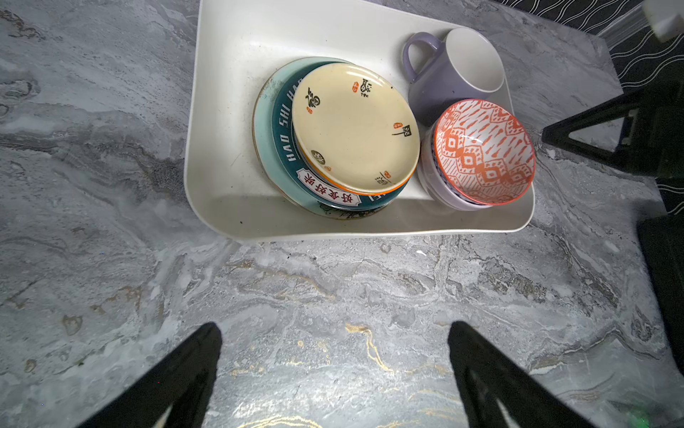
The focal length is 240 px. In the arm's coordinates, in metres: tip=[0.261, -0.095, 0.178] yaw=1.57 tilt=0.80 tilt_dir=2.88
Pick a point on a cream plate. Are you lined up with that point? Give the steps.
Cream plate: pixel (356, 126)
Spot straight below the gripper: (292, 303)
Gap right in the image ~ 0.061 m
Gap up in the image ~ 0.184 m
Image right, in the arm's axes = (cos(yaw), sin(yaw)) = (cos(1.57), sin(1.57)) = (0.001, 1.000)
Image up, in the arm's axes = (-sin(yaw), cos(yaw)) = (-1.000, 0.001)
Move = gap right * image right + gap up * image up = 0.061 * (0.001, 1.000) + 0.184 * (-1.000, 0.001) = (-0.184, 0.061) m
Goal = tip + move = (0.261, -0.095) + (-0.184, 0.061) = (0.077, -0.034) m
Length of the move = sqrt((-0.184)**2 + 0.061**2) = 0.194 m
Lined up (within 0.02 m)? 0.194 >= 0.02, so no
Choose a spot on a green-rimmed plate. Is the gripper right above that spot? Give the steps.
Green-rimmed plate: pixel (283, 141)
Spot straight below the gripper: (292, 303)
Gap right in the image ~ -0.021 m
Gap up in the image ~ 0.154 m
Image right, in the arm's axes = (cos(yaw), sin(yaw)) = (cos(1.57), sin(1.57)) = (0.001, 1.000)
Image up, in the arm's axes = (-sin(yaw), cos(yaw)) = (-1.000, 0.001)
Move = gap right * image right + gap up * image up = -0.021 * (0.001, 1.000) + 0.154 * (-1.000, 0.001) = (-0.154, -0.021) m
Goal = tip + move = (0.261, -0.095) + (-0.154, -0.021) = (0.107, -0.116) m
Length of the move = sqrt((-0.154)**2 + (-0.021)**2) = 0.155 m
Lined up (within 0.02 m)? 0.155 >= 0.02, so no
